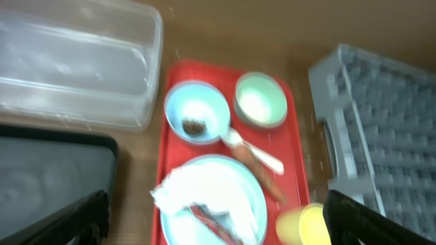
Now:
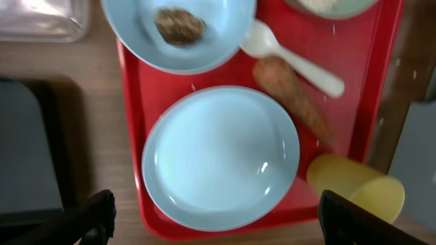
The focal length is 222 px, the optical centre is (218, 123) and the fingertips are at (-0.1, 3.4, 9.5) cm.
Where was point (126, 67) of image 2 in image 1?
[164, 138]
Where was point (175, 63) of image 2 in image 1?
[189, 138]
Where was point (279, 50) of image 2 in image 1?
[244, 143]
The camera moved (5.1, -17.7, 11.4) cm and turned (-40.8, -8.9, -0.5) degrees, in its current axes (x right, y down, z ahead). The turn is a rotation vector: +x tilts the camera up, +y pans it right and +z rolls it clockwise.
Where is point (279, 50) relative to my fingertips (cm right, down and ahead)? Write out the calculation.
Same point in image 1: (244, 143)
Lens distortion: small
Corrected for the turn = (244, 143) rotated by (40.8, 8.9, 0.5) degrees = (293, -39)
Shift in y = -39 - 50 = -89 px
Pixels from centre = -39 - 123 = -162 px
Depth = (focal length · move down - pixels from centre · move ahead) / shift = (222 · (-17.7) - (-162) · 11.4) / (-89) = (-3929.4 - (-1846.8)) / (-89) = -2082.6 / (-89) = 23.4 cm
Right of the camera = (x - centre x) · depth / focal length = (279 - 218) · 23.4 / 222 = 6.4 cm
Down from the camera = (y - centre y) · depth / focal length = (50 - 123) · 23.4 / 222 = -7.7 cm
From the fingertips = (right, down, depth) - fingertips = (6.4, -7.7, 23.4) - (-0.1, 3.4, 9.5) = (6.5, -11.1, 13.9) cm
Between the fingers? no
